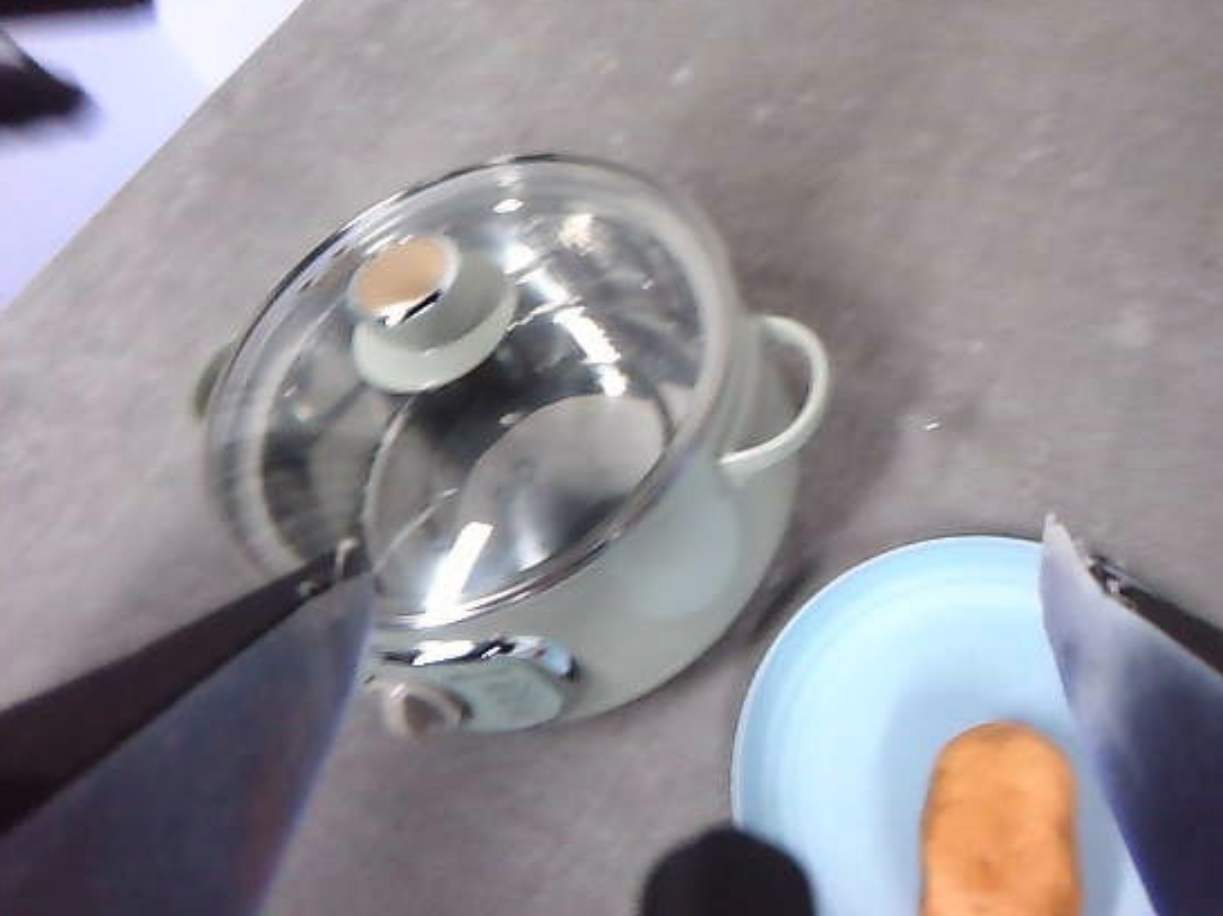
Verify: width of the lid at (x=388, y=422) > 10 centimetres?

Yes.

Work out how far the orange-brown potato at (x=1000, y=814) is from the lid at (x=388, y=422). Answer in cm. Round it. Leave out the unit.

29

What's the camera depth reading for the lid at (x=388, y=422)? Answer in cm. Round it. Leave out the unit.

44

